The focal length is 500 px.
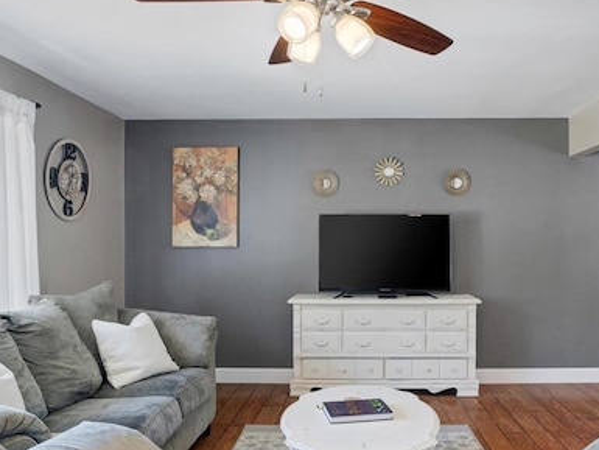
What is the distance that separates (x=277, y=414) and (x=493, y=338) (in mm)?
2104

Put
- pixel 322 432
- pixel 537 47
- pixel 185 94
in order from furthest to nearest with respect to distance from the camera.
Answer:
pixel 185 94 > pixel 537 47 > pixel 322 432

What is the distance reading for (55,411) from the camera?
263 centimetres

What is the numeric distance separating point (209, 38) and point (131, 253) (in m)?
2.64

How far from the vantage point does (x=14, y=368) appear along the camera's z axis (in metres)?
2.49

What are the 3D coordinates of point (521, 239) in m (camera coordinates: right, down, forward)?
(2.09, 0.13, 4.45)

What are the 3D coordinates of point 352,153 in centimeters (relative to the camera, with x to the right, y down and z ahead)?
(51, -67, 468)

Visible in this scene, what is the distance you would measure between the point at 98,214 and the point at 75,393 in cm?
211

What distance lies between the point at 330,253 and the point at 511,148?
1951 millimetres

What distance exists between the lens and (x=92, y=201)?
14.6ft

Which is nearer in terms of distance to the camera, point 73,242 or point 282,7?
point 282,7

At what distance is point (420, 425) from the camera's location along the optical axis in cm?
223

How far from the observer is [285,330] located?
4.69m

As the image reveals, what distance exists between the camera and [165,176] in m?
4.92

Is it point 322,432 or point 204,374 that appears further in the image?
point 204,374

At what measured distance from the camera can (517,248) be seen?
4452 millimetres

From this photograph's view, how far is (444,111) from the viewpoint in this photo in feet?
14.2

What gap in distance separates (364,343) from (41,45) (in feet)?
9.95

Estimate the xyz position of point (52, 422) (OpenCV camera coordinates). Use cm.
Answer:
(-114, 93, 246)

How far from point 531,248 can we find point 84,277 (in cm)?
391

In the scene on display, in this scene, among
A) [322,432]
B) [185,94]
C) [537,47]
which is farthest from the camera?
[185,94]

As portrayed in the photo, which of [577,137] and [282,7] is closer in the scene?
[282,7]

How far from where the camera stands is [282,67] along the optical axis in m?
3.39
